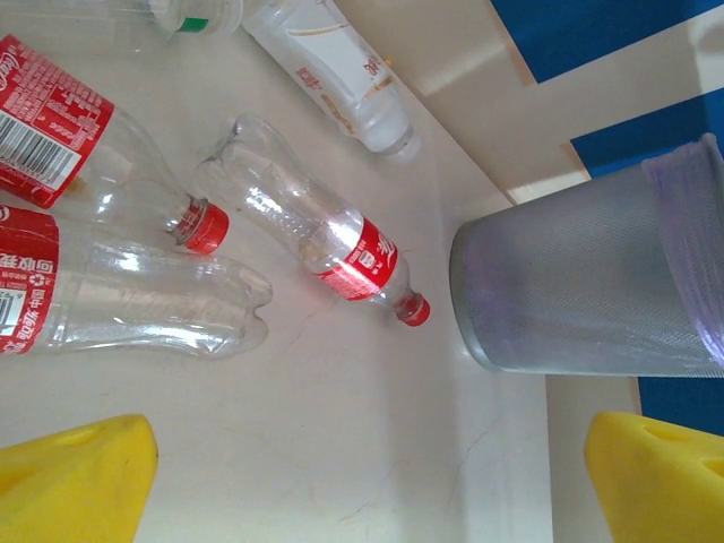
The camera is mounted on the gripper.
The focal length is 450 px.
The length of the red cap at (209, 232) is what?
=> 1.1 inches
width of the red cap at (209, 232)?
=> 0.6 inches
